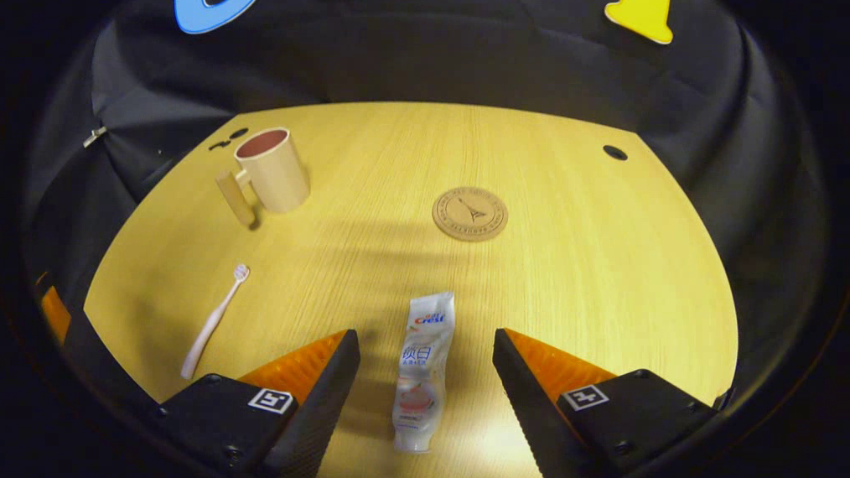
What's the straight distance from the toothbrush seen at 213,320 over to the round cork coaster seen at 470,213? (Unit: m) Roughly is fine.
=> Around 0.35 m.
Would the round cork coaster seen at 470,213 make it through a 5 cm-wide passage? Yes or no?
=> No
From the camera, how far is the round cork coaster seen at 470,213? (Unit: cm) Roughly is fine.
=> Somewhere near 34 cm.
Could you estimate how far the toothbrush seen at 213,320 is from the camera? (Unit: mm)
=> I'd estimate 219 mm.
